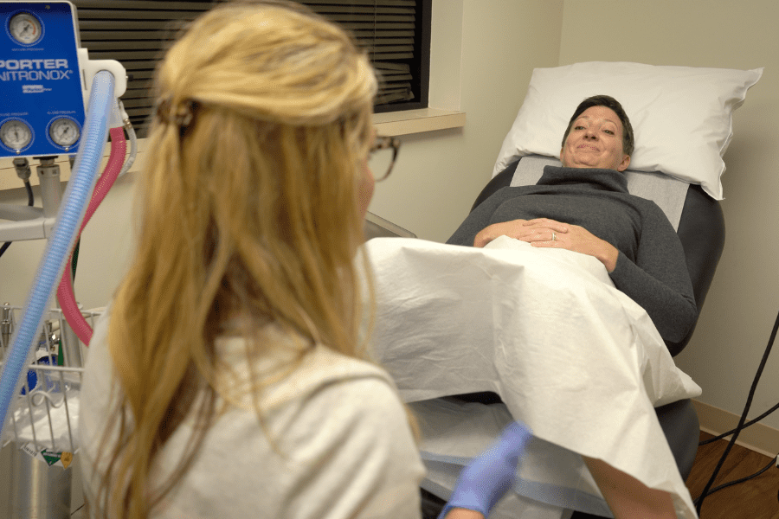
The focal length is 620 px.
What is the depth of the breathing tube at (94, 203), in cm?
94.9
